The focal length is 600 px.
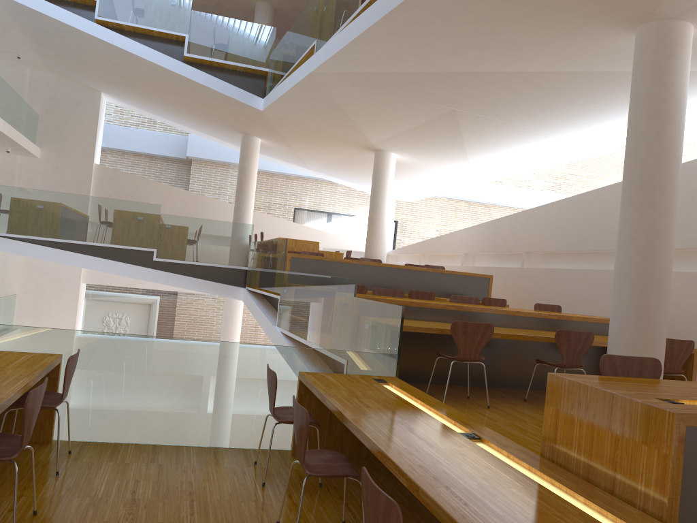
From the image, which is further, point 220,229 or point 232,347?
point 220,229

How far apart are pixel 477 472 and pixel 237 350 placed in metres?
2.40

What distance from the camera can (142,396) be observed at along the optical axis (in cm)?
429

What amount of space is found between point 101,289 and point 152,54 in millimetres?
6466

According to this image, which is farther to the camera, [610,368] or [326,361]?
[326,361]

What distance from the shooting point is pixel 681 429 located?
2.09 metres

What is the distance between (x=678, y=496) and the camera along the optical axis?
209 centimetres

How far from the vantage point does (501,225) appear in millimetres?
10605

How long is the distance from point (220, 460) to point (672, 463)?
2911mm

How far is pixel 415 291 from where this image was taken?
8.13 meters

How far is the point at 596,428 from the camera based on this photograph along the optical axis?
8.07ft

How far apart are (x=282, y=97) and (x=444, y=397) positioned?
20.4 ft

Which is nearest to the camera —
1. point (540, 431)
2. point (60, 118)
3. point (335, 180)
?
point (540, 431)

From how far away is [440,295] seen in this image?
9.00 meters

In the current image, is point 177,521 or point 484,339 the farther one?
point 484,339

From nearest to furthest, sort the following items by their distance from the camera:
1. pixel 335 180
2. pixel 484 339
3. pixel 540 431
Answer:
pixel 540 431
pixel 484 339
pixel 335 180

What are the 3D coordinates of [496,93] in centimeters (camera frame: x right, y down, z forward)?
(182, -206, 742)

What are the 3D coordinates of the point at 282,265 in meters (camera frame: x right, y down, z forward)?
(-0.93, 0.05, 8.43)

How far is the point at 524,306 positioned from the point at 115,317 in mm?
9796

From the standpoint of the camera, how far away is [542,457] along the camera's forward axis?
2738mm

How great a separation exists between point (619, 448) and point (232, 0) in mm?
13592

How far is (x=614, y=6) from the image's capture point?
4.71m

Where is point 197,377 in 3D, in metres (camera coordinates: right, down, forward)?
(-1.09, 0.84, 4.36)
